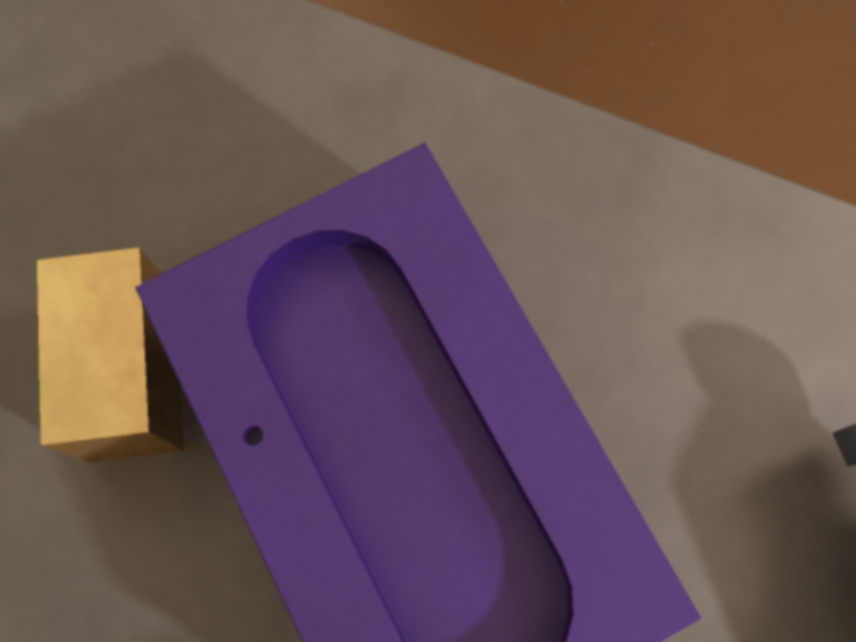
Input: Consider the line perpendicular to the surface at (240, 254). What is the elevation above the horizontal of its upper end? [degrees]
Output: 90
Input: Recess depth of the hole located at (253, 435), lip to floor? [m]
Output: 0.005
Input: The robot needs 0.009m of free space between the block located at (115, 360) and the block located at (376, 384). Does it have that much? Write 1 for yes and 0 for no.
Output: 0
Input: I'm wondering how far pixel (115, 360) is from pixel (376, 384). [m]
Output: 0.096
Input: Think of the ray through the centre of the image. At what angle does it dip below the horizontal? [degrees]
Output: 75
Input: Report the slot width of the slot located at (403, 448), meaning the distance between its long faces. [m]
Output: 0.054
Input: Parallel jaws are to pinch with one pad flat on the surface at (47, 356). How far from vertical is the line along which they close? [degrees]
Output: 0
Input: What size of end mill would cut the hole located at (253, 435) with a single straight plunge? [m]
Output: 0.006
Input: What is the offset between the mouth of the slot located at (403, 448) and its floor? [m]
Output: 0.015
